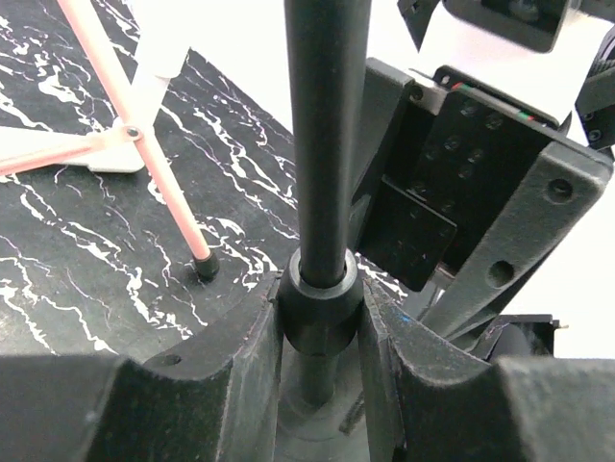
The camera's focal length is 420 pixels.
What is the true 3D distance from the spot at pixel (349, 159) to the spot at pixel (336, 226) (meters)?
0.017 m
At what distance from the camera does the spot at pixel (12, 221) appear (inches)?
12.5 in
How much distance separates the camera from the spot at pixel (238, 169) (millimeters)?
486 mm
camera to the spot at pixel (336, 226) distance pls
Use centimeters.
8.9 cm
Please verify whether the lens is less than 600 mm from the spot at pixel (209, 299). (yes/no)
yes
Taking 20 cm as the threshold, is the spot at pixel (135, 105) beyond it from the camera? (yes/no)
yes
